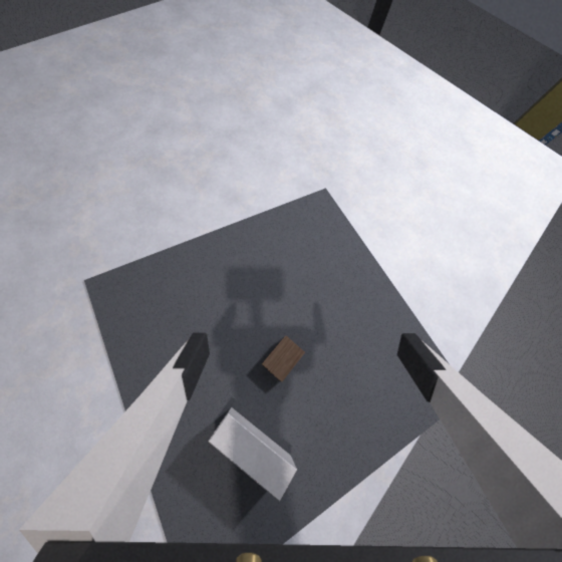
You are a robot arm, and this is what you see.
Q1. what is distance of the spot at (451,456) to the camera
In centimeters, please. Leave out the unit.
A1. 114.4

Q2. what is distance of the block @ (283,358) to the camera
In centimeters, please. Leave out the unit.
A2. 32.3

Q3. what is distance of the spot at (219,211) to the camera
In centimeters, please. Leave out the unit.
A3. 41.8

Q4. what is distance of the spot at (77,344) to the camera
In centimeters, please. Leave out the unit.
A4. 32.3

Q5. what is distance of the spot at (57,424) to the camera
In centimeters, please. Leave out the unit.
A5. 29.1

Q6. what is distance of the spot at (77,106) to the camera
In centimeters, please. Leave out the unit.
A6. 46.3

